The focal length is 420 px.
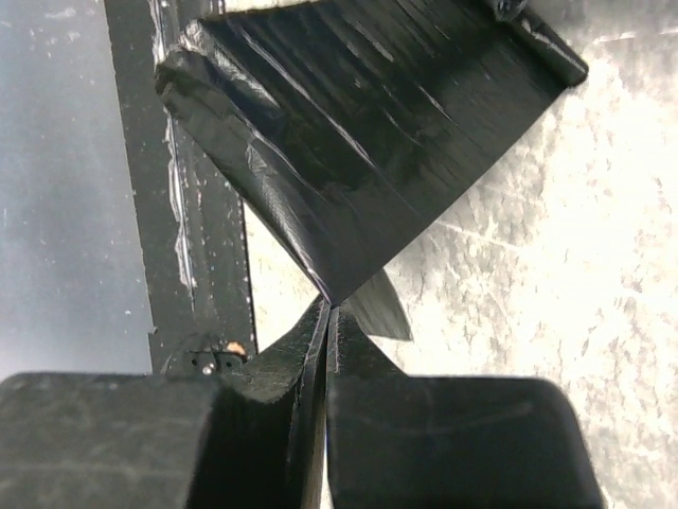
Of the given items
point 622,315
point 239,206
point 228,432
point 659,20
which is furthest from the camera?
point 239,206

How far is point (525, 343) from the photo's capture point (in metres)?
0.349

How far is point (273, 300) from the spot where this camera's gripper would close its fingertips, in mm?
260

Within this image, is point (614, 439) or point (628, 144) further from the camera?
point (614, 439)

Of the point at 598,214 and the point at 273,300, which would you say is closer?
the point at 598,214

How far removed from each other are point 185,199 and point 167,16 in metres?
0.165

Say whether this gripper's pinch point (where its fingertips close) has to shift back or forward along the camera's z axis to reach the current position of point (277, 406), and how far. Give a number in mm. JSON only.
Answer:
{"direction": "back", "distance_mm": 104}

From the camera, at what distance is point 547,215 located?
1.072ft

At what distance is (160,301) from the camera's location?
0.428 meters

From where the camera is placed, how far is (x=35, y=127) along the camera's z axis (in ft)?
1.404

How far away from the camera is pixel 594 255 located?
1.060 feet

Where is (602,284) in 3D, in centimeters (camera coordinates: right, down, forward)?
(20.2, 2.6, 32.6)

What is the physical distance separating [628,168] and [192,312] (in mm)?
403

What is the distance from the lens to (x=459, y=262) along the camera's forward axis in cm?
35.0

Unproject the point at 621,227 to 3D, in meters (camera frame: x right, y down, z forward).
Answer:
(0.210, -0.019, 0.315)

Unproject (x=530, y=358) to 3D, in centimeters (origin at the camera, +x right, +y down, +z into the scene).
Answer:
(15.5, 9.0, 35.0)

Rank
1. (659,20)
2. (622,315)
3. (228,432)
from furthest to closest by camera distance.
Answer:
(622,315), (659,20), (228,432)

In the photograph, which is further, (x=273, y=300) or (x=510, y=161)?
(x=273, y=300)

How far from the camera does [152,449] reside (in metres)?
0.030

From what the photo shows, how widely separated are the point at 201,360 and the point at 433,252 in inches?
10.17

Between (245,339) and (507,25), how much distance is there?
1.143 feet

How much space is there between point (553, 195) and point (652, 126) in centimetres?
8.0

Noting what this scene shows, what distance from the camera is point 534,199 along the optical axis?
1.072ft

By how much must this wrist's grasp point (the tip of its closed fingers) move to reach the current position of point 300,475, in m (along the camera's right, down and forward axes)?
(-0.002, 0.018, -0.082)

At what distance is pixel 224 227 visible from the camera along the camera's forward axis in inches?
15.67

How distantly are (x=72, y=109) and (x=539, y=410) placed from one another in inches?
19.81

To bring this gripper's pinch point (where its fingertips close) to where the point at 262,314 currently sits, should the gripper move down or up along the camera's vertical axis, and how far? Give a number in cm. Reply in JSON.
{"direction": "down", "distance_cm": 4.2}
